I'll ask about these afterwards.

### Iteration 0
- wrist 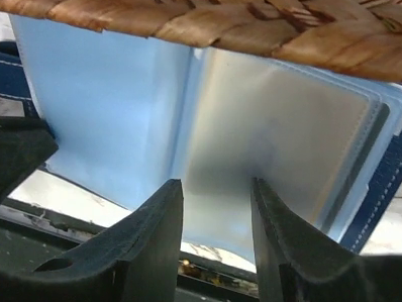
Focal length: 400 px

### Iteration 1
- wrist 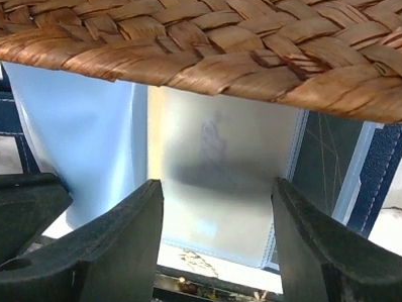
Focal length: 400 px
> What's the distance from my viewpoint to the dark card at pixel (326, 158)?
14.1 cm
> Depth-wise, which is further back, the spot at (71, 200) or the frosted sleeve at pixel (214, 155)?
the spot at (71, 200)
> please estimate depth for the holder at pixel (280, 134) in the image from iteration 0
13.9 cm
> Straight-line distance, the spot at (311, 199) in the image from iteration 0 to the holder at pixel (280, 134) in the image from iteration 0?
2.9 cm
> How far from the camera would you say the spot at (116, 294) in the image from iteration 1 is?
9.2 cm
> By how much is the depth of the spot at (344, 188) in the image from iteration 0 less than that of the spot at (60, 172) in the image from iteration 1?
4.2 cm
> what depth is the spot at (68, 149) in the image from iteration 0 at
18.5 cm
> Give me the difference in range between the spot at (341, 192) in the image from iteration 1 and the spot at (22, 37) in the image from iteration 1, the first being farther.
7.5 cm
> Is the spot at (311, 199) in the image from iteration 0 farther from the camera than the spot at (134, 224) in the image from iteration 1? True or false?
true
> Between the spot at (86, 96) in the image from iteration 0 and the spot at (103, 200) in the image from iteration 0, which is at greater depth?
the spot at (103, 200) in the image from iteration 0
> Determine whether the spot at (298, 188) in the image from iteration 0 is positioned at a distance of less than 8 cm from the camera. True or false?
false
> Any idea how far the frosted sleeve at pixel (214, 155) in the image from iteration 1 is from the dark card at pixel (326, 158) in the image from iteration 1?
4.1 cm
